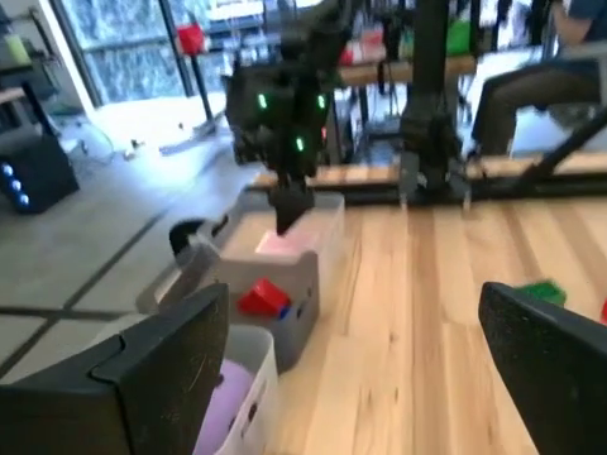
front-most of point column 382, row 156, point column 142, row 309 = Point column 142, row 309
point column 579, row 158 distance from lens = 74.1 cm
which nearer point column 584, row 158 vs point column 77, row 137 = Point column 584, row 158
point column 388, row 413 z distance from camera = 38.9 cm
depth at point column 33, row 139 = 339.4 cm
